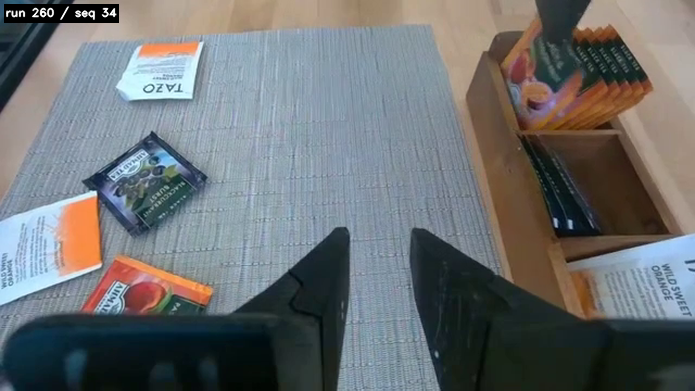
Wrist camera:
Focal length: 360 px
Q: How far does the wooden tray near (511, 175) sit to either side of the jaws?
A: I'd say 9.8 centimeters right.
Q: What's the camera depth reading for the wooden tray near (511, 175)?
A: I'd estimate 23.5 centimeters.
